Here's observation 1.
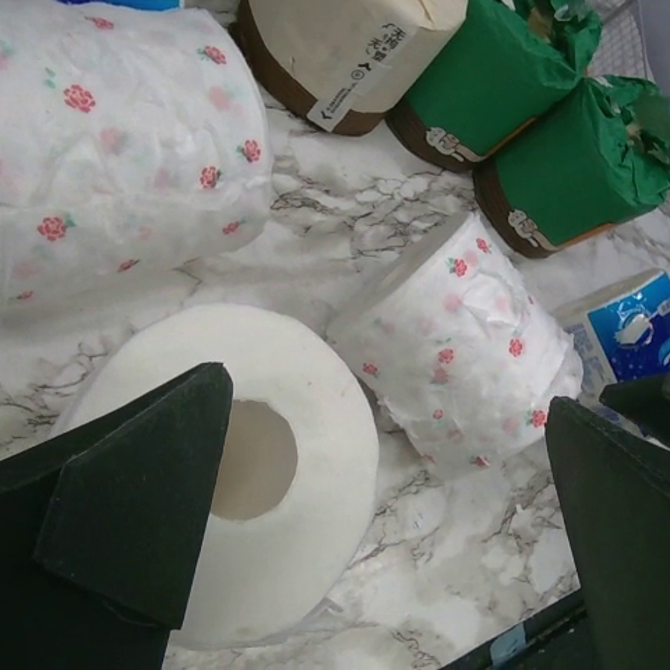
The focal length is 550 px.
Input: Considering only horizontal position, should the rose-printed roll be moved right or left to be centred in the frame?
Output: Left
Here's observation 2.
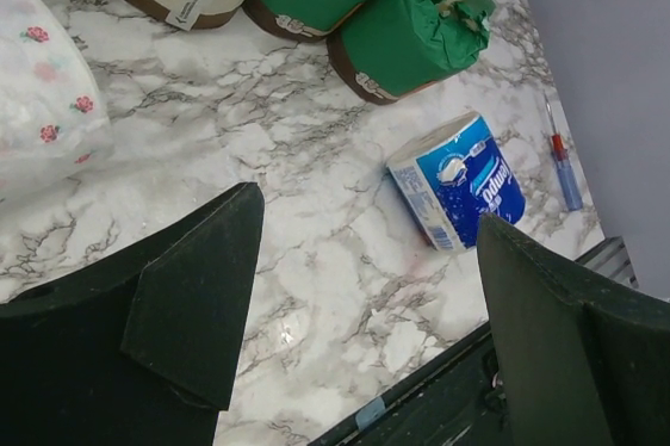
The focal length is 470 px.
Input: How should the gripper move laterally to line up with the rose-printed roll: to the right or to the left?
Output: Left
